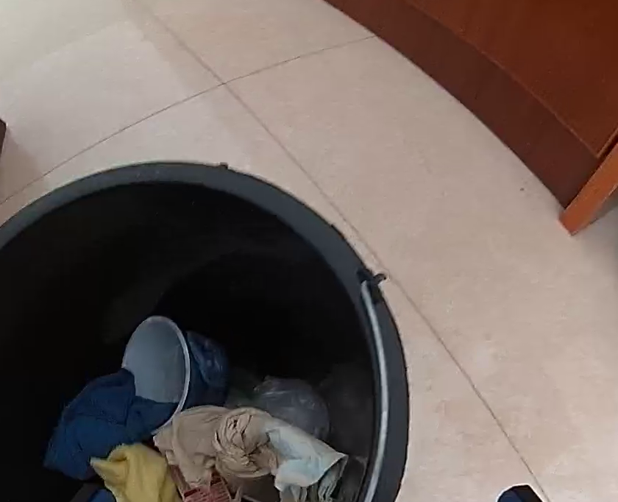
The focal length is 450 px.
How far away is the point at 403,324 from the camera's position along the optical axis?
44.5 cm

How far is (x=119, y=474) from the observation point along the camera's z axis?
0.821ft

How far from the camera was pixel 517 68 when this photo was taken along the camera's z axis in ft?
1.618

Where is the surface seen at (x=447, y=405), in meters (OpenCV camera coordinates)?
(0.135, 0.145, 0.403)

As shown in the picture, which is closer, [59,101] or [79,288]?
[79,288]

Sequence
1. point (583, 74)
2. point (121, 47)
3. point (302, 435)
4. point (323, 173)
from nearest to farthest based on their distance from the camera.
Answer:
point (302, 435) < point (583, 74) < point (323, 173) < point (121, 47)

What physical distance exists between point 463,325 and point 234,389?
0.245 meters

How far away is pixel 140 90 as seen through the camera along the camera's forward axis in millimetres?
632

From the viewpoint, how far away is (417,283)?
470 millimetres

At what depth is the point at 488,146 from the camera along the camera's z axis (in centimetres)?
58.8

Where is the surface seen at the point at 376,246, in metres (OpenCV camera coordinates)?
(0.073, -0.006, 0.492)

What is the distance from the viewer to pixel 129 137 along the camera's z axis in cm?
57.7

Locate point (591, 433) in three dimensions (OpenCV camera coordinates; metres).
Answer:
(0.308, 0.178, 0.389)

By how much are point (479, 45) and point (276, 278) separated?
0.470 meters

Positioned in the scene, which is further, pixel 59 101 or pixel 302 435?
pixel 59 101

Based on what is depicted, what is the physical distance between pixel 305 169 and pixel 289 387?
0.324m

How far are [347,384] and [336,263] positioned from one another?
2.55 inches

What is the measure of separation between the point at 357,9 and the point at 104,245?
654mm

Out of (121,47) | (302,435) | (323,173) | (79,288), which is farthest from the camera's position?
(121,47)

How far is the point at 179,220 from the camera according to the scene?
0.246m

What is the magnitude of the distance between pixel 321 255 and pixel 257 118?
441 millimetres

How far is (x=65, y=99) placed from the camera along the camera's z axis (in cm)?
63.4

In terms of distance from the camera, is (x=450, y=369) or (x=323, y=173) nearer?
(x=450, y=369)
